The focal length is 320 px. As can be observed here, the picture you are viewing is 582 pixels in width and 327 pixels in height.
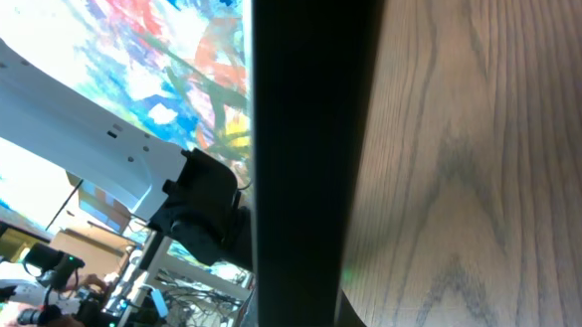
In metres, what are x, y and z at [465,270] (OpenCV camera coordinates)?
(0.108, 0.066, 0.200)

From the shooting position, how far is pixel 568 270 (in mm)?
156

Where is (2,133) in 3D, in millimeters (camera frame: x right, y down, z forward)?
(-230, -24, 251)

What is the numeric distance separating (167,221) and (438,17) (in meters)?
0.378

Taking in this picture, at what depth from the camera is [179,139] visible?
1.371 metres

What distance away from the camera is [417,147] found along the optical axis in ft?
0.978

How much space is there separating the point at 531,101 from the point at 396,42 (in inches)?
10.34

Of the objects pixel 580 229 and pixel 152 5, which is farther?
pixel 152 5

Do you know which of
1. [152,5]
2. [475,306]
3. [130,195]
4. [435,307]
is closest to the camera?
[475,306]

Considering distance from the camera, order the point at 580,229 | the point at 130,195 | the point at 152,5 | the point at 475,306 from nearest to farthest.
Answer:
the point at 580,229 < the point at 475,306 < the point at 130,195 < the point at 152,5

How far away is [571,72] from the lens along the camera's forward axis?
0.672 feet

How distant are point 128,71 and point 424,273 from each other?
1.181m

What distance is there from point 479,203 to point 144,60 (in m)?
1.095

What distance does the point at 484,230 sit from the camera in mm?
202

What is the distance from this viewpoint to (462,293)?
194mm

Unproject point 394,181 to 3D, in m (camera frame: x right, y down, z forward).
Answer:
(0.096, 0.017, 0.303)

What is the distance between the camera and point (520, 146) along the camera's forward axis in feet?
0.687

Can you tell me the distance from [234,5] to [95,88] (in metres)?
0.776

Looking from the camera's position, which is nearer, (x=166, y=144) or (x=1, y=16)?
(x=166, y=144)

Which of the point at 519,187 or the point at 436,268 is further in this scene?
the point at 436,268

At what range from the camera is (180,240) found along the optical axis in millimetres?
309

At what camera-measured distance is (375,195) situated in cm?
31.8
